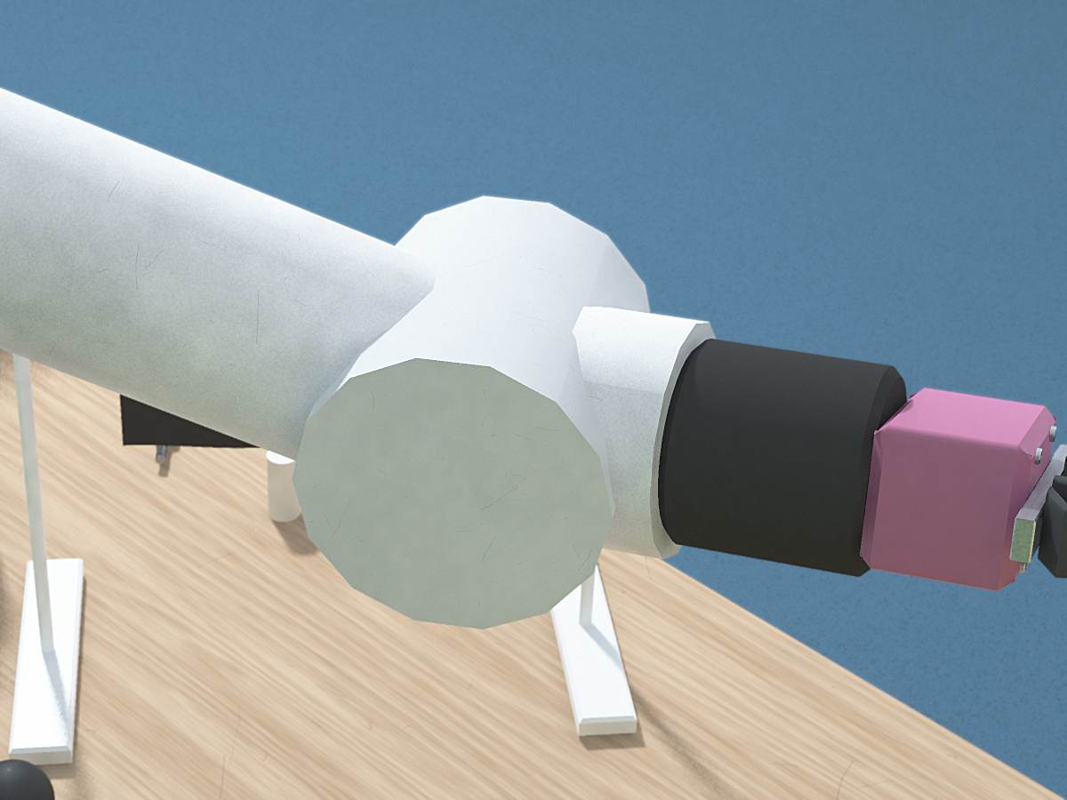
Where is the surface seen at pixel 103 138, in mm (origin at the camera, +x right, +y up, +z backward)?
(-135, 82, -709)

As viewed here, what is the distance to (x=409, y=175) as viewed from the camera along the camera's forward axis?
10.069 feet

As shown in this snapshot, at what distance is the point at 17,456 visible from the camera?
135.4 cm

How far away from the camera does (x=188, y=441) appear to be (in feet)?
3.661

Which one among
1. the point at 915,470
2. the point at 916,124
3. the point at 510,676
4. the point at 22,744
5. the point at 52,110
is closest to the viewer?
the point at 915,470

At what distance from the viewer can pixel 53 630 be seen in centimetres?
119.6

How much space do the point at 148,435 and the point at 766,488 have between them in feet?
1.646

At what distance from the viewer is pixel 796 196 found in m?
3.064

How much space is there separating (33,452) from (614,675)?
32.0cm

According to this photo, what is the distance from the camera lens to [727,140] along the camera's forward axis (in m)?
3.204

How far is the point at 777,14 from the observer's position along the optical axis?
3607 millimetres

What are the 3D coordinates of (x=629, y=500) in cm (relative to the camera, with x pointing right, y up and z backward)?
(2.9, -3.1, -69.7)

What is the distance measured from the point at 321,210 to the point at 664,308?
0.495 meters

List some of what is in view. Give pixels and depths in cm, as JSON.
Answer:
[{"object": "cylinder", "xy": [281, 488], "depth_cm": 129.6}]

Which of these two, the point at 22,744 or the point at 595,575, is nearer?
the point at 22,744

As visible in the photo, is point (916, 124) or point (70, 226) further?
point (916, 124)

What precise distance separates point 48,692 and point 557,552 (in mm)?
525

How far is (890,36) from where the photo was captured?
3.549 metres
